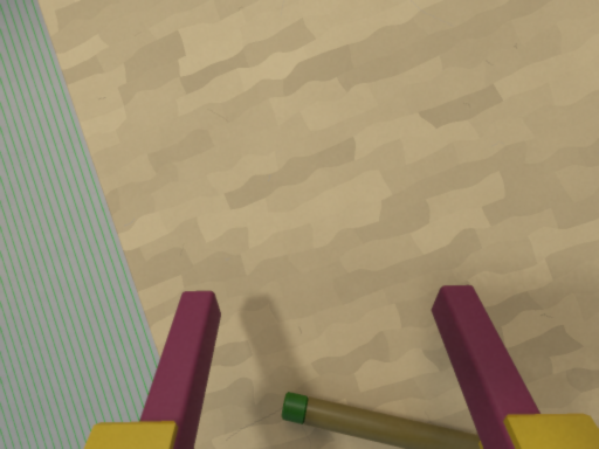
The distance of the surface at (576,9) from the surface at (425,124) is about 91 mm.
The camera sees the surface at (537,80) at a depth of 160 mm.
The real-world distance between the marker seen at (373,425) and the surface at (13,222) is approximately 1164 mm.
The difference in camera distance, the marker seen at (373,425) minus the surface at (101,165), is -32 mm.
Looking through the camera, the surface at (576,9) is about 158 mm away.
